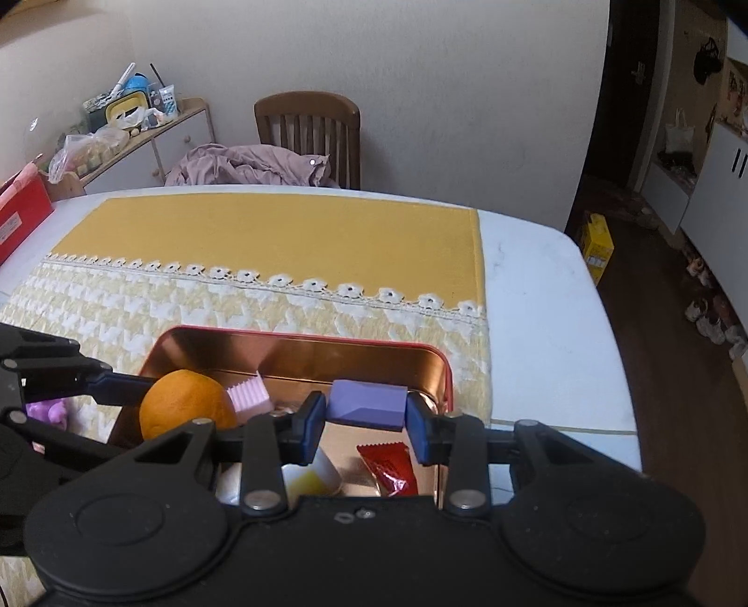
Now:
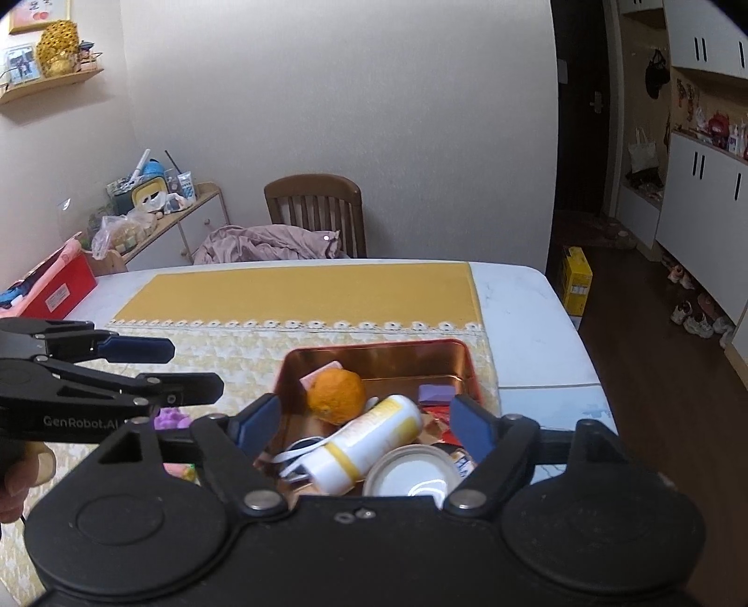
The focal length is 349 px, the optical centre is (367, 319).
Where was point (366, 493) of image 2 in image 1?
hidden
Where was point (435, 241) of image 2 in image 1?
[443, 181]
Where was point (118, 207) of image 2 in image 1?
[91, 125]
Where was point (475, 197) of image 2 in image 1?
[495, 138]
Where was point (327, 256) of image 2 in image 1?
[311, 183]
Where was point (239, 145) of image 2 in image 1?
[231, 58]
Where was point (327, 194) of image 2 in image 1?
[324, 115]
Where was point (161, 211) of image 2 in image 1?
[138, 128]
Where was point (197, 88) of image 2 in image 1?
out of view
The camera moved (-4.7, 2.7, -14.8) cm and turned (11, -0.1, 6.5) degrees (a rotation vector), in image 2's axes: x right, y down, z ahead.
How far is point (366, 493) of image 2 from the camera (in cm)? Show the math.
Match in image 1: hidden, so can't triangulate
Estimated depth: about 24.7 cm
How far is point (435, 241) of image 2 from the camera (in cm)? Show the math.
Match in image 1: (443, 181)
Lens distortion: too large to triangulate
Estimated depth: about 129.0 cm
